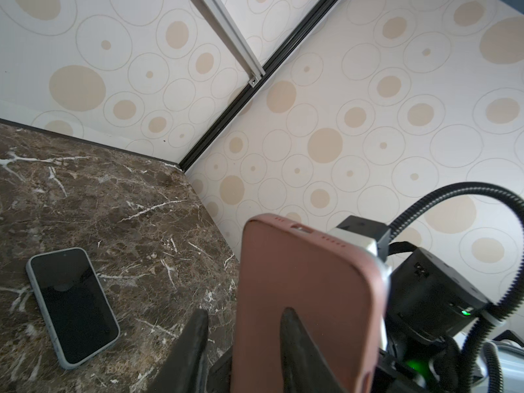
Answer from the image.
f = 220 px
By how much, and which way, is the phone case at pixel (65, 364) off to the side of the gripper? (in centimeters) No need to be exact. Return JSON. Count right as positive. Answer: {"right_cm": -21}
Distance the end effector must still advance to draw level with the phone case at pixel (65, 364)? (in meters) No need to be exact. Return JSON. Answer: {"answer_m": 0.09}
